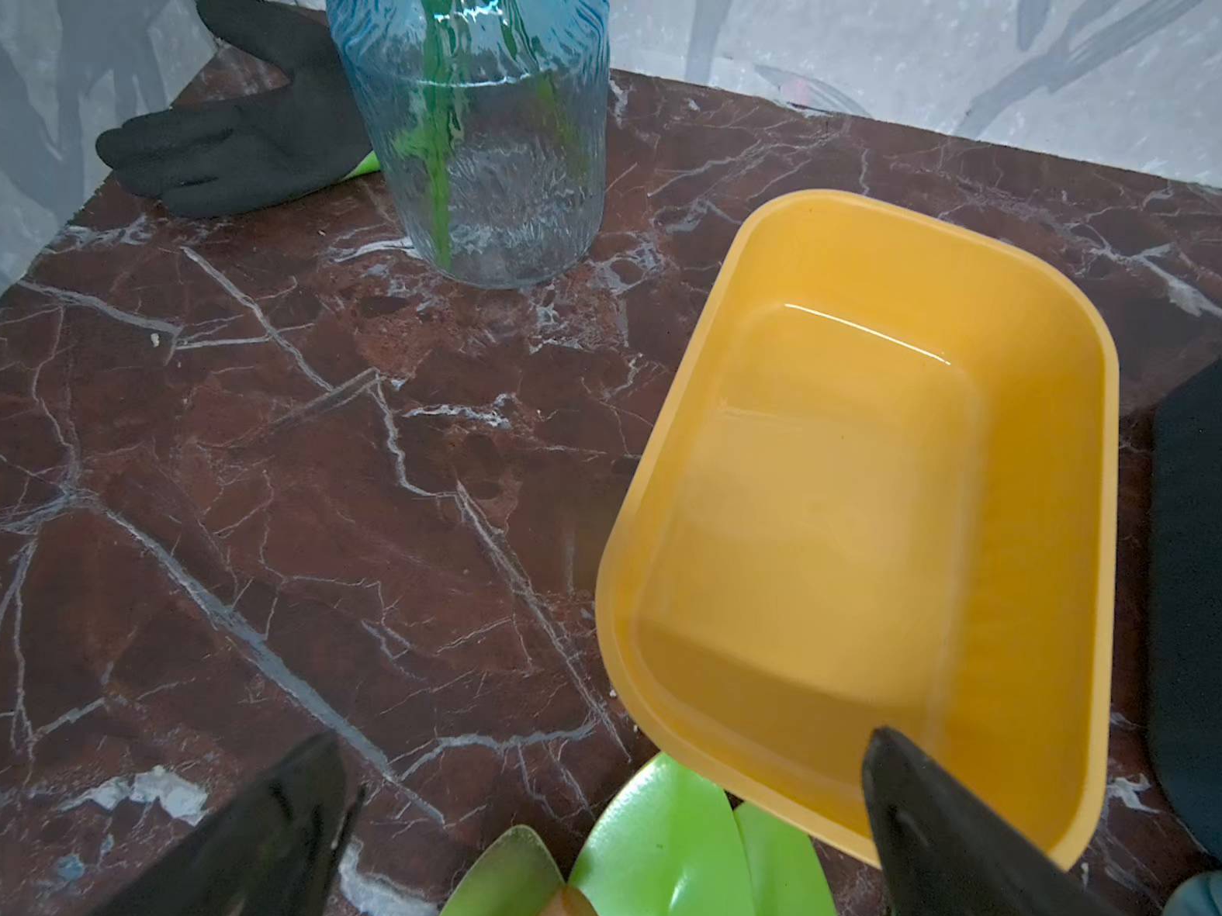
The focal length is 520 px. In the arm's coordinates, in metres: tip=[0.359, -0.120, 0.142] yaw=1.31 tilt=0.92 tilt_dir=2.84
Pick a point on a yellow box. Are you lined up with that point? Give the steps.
Yellow box: at (865, 498)
Where the gripper would land, going straight down: (585, 743)
Error right in the image ≈ 0.137 m
Error up in the image ≈ 0.101 m
Image right, in the arm's axes = (cos(yaw), sin(yaw)) = (cos(1.31), sin(1.31)) = (0.258, 0.966)
Image up, in the arm's axes = (-sin(yaw), cos(yaw)) = (-0.966, 0.258)
Move = error right * image right + error up * image up = 0.137 * (0.258, 0.966) + 0.101 * (-0.966, 0.258) = (-0.062, 0.158) m
Goal = tip + move = (0.359, -0.120) + (-0.062, 0.158) = (0.297, 0.038) m
Length of the move = sqrt((-0.062)^2 + 0.158^2) = 0.170 m
Lined up (within 0.02 m)? 0.170 >= 0.02, so no
